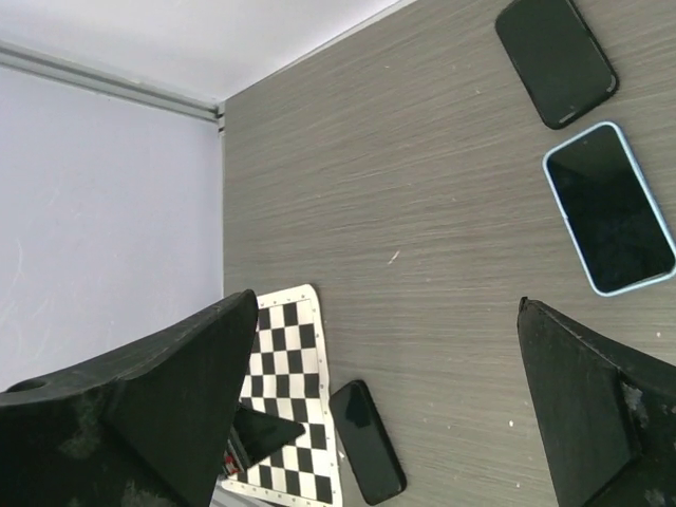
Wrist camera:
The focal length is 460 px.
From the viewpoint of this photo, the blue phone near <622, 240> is 406 mm away.
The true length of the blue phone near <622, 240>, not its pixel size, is 154 mm.
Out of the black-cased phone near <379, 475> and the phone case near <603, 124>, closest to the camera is the phone case.
